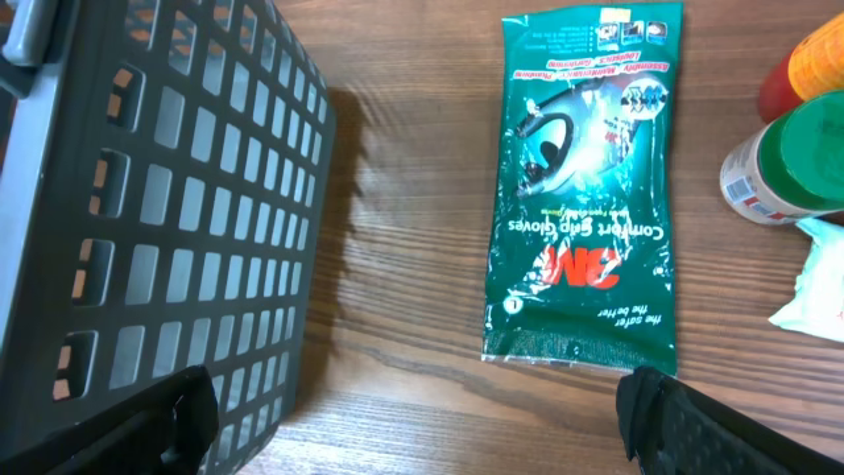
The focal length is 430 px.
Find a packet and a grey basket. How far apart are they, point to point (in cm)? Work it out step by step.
Packet: pixel (582, 255), depth ≈ 33.1 cm
Grey basket: pixel (172, 137), depth ≈ 19.7 cm
Gap in the image plane ≈ 24.7 cm
Depth gap = 33.1 − 19.7 = 13.4 cm
Straight-line distance = √(gap in the image plane² + depth gap²) = √(24.7² + 13.4²) = 28.1 cm
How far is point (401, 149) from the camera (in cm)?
39.7
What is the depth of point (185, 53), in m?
0.20
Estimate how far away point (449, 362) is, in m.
0.36
